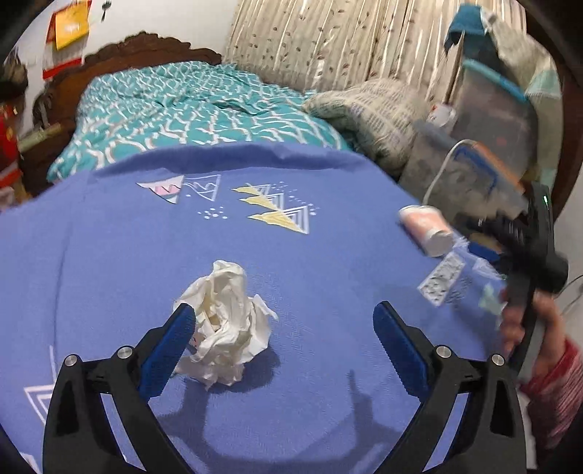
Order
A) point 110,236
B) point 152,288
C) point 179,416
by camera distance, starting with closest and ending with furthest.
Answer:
point 179,416 < point 152,288 < point 110,236

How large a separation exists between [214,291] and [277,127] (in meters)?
0.604

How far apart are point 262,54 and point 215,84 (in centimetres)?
56.2

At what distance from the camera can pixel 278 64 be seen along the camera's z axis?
1325 mm

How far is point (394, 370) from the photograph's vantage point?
0.156 metres

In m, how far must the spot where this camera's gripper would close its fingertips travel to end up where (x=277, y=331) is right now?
0.052

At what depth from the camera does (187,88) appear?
108.5 cm

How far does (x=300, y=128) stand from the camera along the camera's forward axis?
631 millimetres

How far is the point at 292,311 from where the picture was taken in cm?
18.7

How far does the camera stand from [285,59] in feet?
4.148

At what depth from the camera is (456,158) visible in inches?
18.12

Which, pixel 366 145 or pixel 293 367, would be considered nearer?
pixel 293 367

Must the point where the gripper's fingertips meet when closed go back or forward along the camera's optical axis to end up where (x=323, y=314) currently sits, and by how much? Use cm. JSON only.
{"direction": "forward", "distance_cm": 5.9}

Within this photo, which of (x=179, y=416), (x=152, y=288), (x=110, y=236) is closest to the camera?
(x=179, y=416)

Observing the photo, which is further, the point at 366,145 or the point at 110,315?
the point at 366,145

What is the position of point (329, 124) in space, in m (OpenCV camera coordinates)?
(0.159, -0.443, 0.724)

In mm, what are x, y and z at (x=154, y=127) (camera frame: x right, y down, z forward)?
(-417, -373, 549)

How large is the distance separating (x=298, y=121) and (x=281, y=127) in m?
0.094

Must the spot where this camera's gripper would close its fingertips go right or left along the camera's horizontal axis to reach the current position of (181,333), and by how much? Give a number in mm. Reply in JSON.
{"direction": "left", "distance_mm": 47}

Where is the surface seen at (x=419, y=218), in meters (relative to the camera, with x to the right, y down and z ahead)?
(0.212, -0.042, 0.308)

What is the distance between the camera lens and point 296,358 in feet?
0.507

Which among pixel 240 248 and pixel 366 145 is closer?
pixel 240 248

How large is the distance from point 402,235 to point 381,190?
6.54 inches

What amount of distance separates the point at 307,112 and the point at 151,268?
32.74 inches

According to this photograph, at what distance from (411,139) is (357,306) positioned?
2.195 ft

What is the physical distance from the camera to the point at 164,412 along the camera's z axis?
100 mm

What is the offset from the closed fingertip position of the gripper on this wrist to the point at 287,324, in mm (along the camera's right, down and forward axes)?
(2, 30, 46)
